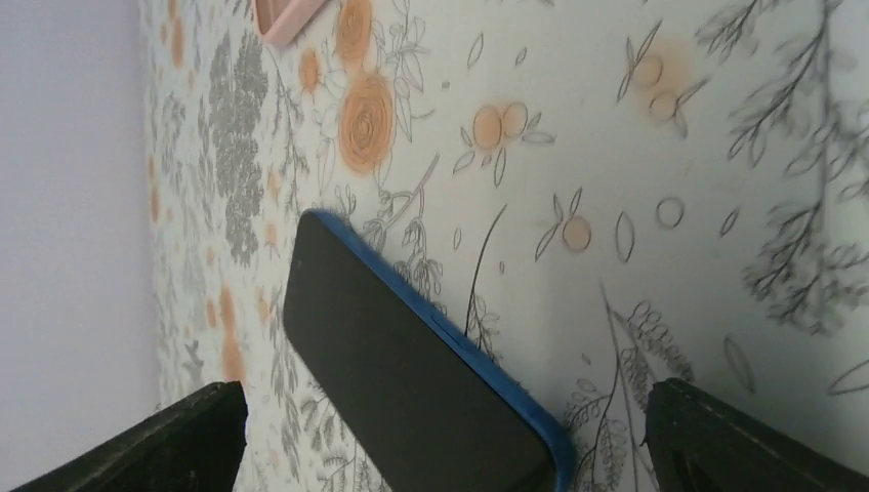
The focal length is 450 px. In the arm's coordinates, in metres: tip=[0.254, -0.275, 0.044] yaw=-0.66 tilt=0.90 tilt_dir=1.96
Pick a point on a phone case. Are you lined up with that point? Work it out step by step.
Phone case: at (535, 415)
Spot straight below the gripper: (547, 367)
Error right in the image ≈ -0.002 m
Error up in the image ≈ -0.013 m
Image right, in the arm's axes = (cos(yaw), sin(yaw)) = (cos(-0.66), sin(-0.66)) = (0.790, -0.613)
Image up, in the arm's axes = (-sin(yaw), cos(yaw)) = (0.613, 0.790)
Move = error right × image right + error up × image up = -0.002 × (0.790, -0.613) + (-0.013) × (0.613, 0.790) = (-0.010, -0.009) m
Goal = tip + move = (0.254, -0.275) + (-0.010, -0.009) = (0.244, -0.284) m
Length of the move = √((-0.010)² + (-0.009)²) = 0.013 m
Lined up (within 0.02 m)? 0.013 < 0.02, so yes
